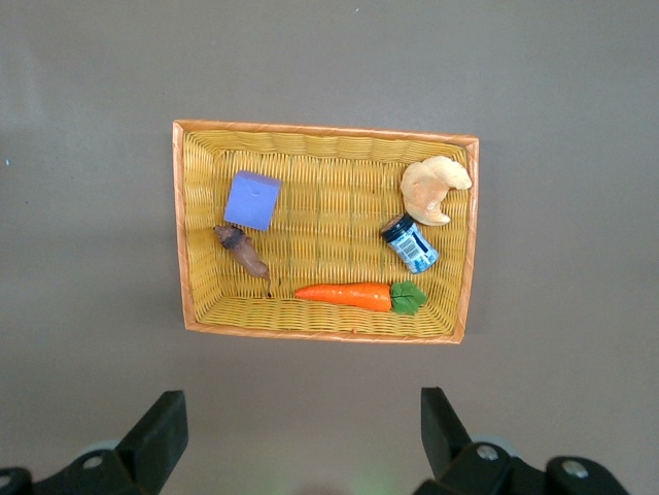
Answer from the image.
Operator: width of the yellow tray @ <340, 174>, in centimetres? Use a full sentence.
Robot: The true width of the yellow tray @ <340, 174> is 28.1 centimetres.
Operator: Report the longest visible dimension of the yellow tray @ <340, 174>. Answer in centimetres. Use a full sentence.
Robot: Along its longest axis, the yellow tray @ <340, 174> measures 39.5 centimetres.
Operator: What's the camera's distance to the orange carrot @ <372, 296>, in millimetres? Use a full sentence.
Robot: Relative to the camera, the orange carrot @ <372, 296> sits at a depth of 581 millimetres.
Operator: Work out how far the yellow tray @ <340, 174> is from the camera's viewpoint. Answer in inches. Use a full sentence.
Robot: From the lens, the yellow tray @ <340, 174> is about 22.6 inches away.
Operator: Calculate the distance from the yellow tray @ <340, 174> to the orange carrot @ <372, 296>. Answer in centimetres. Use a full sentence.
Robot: The actual distance between the yellow tray @ <340, 174> and the orange carrot @ <372, 296> is close to 18.2 centimetres.
